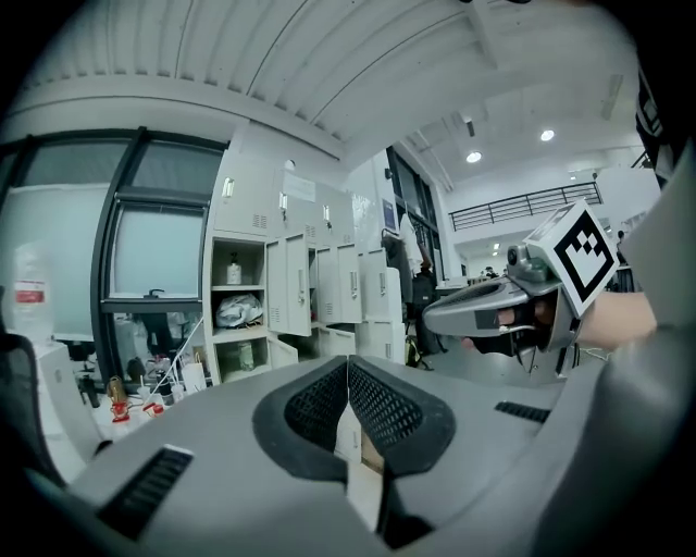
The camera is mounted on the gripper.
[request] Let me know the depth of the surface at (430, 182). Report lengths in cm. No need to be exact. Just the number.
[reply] 518
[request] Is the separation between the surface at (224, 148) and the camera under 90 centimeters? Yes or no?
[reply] No.
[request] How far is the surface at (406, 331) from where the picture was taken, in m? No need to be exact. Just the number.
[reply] 2.13
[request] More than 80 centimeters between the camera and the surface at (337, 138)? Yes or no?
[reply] Yes.
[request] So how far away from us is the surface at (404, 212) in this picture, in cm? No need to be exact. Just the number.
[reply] 351
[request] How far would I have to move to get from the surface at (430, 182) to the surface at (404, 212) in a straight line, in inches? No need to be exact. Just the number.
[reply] 123
